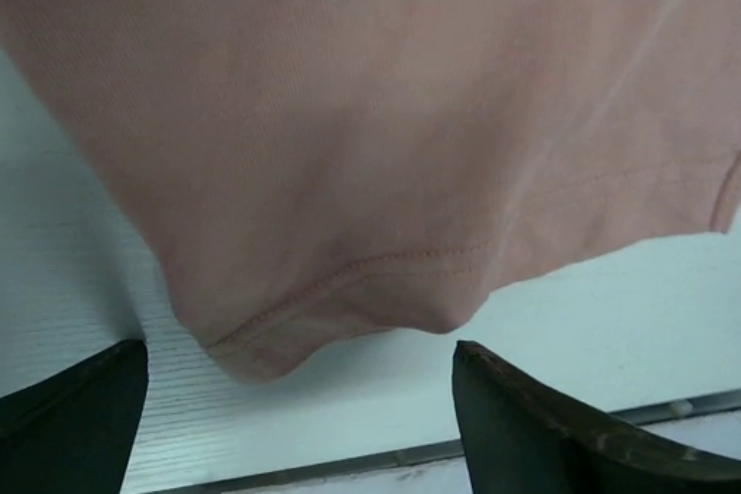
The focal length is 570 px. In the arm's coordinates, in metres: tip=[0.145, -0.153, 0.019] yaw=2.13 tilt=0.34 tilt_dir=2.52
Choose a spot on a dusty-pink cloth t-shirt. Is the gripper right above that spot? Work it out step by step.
Dusty-pink cloth t-shirt: pixel (371, 123)
Where the gripper would land: (286, 327)
Gap right in the picture ≈ 0.021 m
Gap up in the picture ≈ 0.058 m
Picture right, in the arm's axes = (cos(yaw), sin(yaw)) = (cos(2.13), sin(2.13)) = (-0.531, 0.848)
Picture up, in the arm's axes = (-sin(yaw), cos(yaw)) = (-0.848, -0.531)
Move = gap right * picture right + gap up * picture up = 0.021 * (-0.531, 0.848) + 0.058 * (-0.848, -0.531) = (-0.060, -0.013) m
Target = tip + move = (0.145, -0.153) + (-0.060, -0.013) = (0.085, -0.166) m
Length of the move = sqrt((-0.060)^2 + (-0.013)^2) = 0.061 m
Lined up (within 0.02 m)? 0.061 >= 0.02, so no
